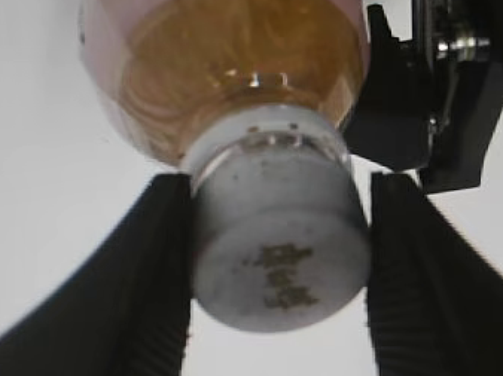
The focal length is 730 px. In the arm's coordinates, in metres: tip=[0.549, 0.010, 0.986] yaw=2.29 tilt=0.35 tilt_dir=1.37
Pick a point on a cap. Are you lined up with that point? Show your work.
Cap: pixel (280, 250)
Going straight down, the gripper lands at: (283, 234)
Gap right in the picture ≈ -0.004 m
Gap up in the picture ≈ 0.011 m (measured in the arm's xy plane; from this camera angle, the point appears below the landing spot)
Picture right, in the arm's axes = (cos(yaw), sin(yaw)) = (cos(2.29), sin(2.29)) = (-0.659, 0.752)
Picture up, in the arm's axes = (-sin(yaw), cos(yaw)) = (-0.752, -0.659)
Move = gap right × picture right + gap up × picture up = -0.004 × (-0.659, 0.752) + 0.011 × (-0.752, -0.659) = (-0.006, -0.010) m
Goal = tip + move = (0.549, 0.010) + (-0.006, -0.010) = (0.543, 0.000) m
Distance to move = √((-0.006)² + (-0.010)²) = 0.012 m
Lined up (within 0.02 m)? 0.012 < 0.02, so yes
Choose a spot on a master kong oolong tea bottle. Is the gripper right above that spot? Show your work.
Master kong oolong tea bottle: pixel (220, 57)
Going straight down, the gripper lands at: (283, 234)
Gap right in the picture ≈ -0.005 m
Gap up in the picture ≈ 0.017 m
Picture right, in the arm's axes = (cos(yaw), sin(yaw)) = (cos(2.29), sin(2.29)) = (-0.659, 0.752)
Picture up, in the arm's axes = (-sin(yaw), cos(yaw)) = (-0.752, -0.659)
Move = gap right × picture right + gap up × picture up = -0.005 × (-0.659, 0.752) + 0.017 × (-0.752, -0.659) = (-0.009, -0.015) m
Goal = tip + move = (0.549, 0.010) + (-0.009, -0.015) = (0.540, -0.005) m
Distance to move = √((-0.009)² + (-0.015)²) = 0.017 m
Lined up (within 0.02 m)? 0.017 < 0.02, so yes
